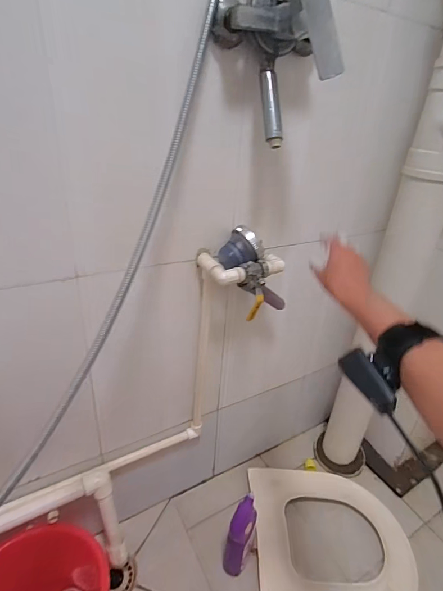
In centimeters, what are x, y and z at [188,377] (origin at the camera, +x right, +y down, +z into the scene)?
(-8.3, 20.3, 87.5)

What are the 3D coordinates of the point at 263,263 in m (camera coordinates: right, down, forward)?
(0.080, -0.061, 0.663)

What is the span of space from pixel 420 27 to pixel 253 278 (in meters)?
0.610

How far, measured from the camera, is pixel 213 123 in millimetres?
589

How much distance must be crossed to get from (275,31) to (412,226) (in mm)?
506

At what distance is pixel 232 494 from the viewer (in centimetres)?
101.3

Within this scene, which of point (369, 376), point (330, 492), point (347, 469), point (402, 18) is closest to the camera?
point (369, 376)

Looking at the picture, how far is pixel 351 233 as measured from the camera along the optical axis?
840 mm

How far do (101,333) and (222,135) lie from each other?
0.392 metres

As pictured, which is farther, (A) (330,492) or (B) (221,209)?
(A) (330,492)

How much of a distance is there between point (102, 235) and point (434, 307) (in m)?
0.996

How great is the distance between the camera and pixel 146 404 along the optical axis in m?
0.840

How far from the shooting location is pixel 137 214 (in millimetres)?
607

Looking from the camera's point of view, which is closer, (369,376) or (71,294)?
(369,376)

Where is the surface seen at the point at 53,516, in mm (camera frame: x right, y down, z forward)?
(-343, 451, 732)

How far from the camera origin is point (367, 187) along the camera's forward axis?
2.668ft

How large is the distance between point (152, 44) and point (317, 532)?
3.774ft

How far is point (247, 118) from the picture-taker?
0.600 metres

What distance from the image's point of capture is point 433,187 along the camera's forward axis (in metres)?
0.712

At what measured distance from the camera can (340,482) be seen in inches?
40.21

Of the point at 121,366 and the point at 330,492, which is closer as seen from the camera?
the point at 121,366

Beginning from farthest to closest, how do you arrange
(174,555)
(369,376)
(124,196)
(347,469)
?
(347,469)
(174,555)
(124,196)
(369,376)

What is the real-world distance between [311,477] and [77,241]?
0.905 metres
